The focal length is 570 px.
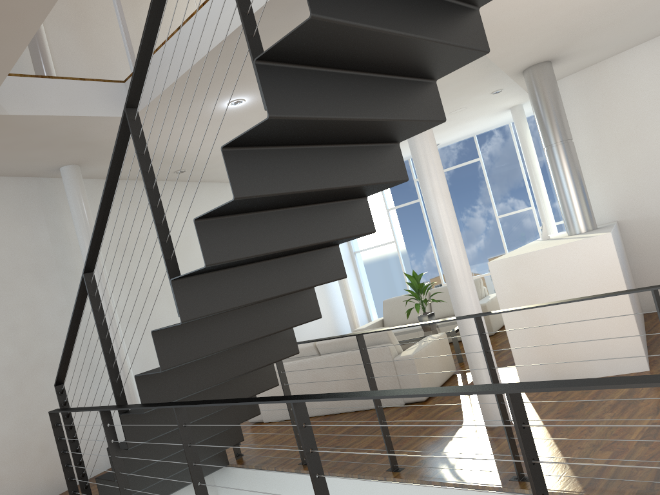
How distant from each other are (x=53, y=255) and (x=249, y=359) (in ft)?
8.36

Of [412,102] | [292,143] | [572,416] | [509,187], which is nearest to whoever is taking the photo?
[292,143]

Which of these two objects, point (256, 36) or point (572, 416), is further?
point (572, 416)

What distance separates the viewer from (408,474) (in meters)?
2.76

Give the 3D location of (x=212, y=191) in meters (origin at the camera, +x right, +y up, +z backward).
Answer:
(-1.33, 0.80, -6.48)

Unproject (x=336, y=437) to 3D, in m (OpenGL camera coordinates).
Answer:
(0.04, -1.14, -3.70)

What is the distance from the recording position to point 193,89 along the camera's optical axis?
366 cm

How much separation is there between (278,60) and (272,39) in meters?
1.75

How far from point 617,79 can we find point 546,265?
2278 mm

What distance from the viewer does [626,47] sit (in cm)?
464

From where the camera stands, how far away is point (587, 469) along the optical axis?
2.31 meters

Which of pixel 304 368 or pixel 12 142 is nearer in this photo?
pixel 12 142

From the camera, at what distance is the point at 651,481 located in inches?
81.9

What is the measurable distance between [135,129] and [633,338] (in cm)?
297

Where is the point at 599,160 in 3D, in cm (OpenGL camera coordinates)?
(237, 90, -503)

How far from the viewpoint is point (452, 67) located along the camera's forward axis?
2145 mm

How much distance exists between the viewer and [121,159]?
7.50 ft

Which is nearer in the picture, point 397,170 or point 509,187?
point 397,170

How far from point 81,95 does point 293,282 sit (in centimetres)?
214

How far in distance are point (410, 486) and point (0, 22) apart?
2723mm

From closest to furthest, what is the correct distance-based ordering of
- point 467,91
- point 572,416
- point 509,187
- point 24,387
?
1. point 572,416
2. point 24,387
3. point 467,91
4. point 509,187

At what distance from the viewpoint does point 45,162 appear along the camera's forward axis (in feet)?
14.1

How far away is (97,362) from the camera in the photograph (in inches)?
184
